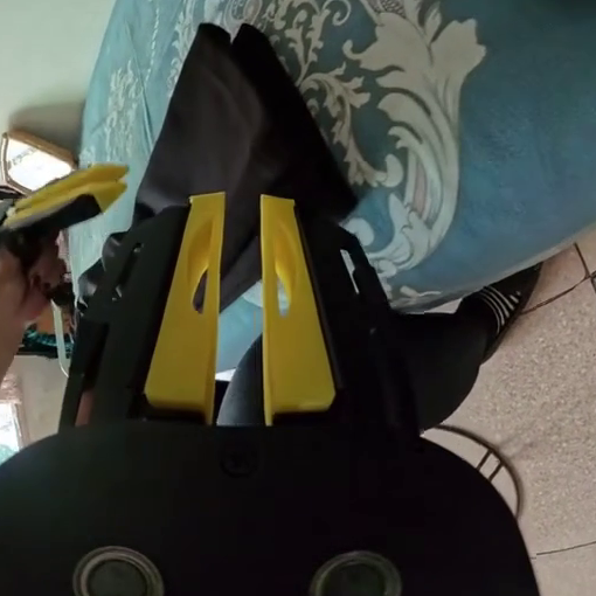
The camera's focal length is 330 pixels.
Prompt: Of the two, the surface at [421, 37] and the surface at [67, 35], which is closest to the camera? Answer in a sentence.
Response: The surface at [421, 37] is in front.

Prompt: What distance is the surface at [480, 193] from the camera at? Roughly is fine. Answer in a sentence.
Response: Its depth is about 168 mm.

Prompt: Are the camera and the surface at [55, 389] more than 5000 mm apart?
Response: no

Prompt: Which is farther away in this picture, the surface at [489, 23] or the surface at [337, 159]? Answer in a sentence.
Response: My answer is the surface at [337, 159].

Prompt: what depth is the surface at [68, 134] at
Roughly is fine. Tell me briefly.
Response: Estimated at 1226 mm.

